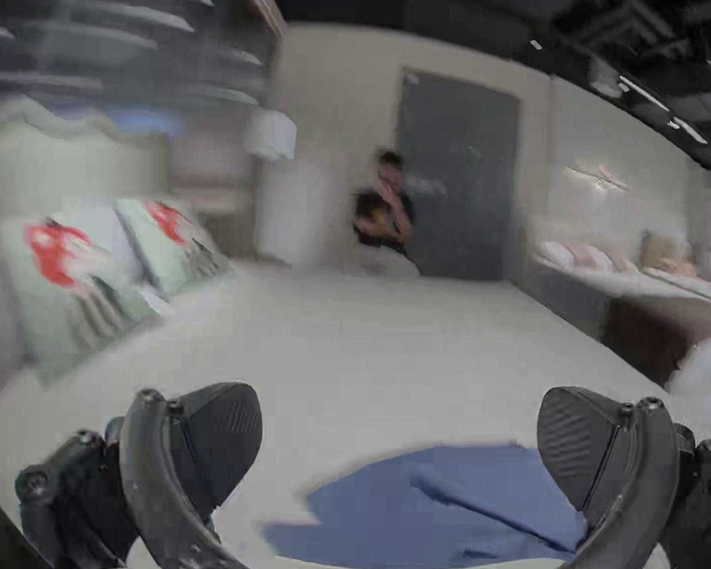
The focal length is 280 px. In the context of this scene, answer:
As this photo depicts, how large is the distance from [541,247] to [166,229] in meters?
3.201

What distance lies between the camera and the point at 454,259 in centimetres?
293.3

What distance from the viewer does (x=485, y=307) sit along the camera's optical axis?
1030 millimetres

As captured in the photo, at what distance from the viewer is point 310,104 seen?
8.153ft

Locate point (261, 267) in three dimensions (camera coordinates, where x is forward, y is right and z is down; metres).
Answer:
(1.321, -0.458, -0.074)

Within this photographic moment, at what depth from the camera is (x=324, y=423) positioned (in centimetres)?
45.3

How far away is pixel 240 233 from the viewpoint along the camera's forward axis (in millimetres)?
2444

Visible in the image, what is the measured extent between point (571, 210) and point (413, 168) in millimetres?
2064

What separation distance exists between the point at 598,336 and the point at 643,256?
2.828 m

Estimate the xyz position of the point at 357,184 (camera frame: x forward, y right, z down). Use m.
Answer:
(2.727, 0.002, -1.005)

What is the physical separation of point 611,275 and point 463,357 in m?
2.568

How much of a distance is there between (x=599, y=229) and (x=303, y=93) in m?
3.991

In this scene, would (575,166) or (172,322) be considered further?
(575,166)

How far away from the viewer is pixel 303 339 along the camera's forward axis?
2.384 feet

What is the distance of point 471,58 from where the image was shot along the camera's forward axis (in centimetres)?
221.2

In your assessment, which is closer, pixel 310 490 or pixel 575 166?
pixel 310 490

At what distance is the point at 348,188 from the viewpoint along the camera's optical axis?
273.8 cm

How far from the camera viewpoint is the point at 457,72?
7.503ft

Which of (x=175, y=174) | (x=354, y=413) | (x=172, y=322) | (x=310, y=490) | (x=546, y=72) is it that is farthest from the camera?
(x=546, y=72)

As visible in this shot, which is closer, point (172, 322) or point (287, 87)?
point (172, 322)

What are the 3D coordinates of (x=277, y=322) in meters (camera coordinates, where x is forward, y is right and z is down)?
(0.807, -0.230, 0.114)

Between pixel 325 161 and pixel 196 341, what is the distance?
244.4cm

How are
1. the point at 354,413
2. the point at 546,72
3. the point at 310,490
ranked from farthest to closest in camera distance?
the point at 546,72 > the point at 354,413 > the point at 310,490
